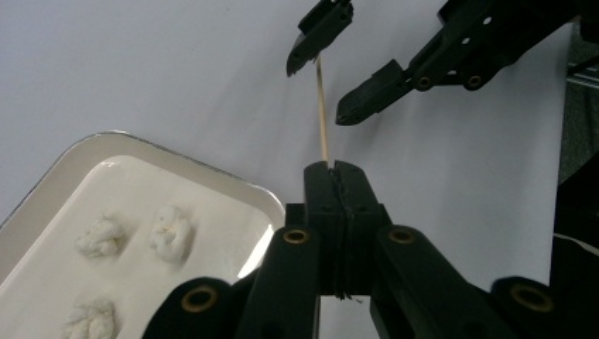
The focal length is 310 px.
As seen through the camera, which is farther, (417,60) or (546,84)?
(546,84)

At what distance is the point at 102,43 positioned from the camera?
249 millimetres

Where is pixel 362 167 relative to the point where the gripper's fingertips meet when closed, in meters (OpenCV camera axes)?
(0.029, -0.009, 0.078)

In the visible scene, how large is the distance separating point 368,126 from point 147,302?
6.55 inches

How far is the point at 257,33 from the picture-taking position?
0.805 ft

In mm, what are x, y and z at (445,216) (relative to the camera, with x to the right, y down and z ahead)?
(84, 27, 176)

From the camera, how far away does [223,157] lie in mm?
200

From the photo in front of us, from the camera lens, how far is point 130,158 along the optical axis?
0.199 m

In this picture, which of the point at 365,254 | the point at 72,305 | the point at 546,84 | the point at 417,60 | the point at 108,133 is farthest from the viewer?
the point at 546,84

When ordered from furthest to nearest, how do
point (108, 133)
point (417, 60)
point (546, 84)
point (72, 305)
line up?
point (546, 84), point (108, 133), point (72, 305), point (417, 60)

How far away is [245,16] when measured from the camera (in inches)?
10.01

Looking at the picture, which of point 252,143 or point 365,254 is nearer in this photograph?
point 365,254

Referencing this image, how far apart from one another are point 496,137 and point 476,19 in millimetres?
99

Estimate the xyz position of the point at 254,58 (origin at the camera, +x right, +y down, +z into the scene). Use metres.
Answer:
(-0.034, -0.085, 0.234)

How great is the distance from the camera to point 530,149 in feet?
0.625

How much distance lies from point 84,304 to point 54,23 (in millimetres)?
241

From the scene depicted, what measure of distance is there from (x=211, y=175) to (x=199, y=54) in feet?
0.375

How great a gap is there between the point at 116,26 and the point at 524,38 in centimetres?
28.8

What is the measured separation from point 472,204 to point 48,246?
0.249m

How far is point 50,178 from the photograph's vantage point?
180 mm

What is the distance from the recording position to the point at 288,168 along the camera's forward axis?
194 mm

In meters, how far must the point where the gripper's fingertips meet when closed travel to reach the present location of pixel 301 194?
0.074

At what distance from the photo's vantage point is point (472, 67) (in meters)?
0.143

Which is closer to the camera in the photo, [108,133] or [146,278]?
[146,278]

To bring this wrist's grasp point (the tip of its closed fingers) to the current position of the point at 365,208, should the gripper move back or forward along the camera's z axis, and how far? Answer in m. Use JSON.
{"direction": "back", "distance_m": 0.032}

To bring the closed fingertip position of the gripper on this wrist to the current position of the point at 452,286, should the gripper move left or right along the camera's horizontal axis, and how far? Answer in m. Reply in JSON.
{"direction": "right", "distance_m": 0.019}

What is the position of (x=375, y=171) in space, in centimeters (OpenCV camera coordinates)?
(4.7, 0.1, 19.0)
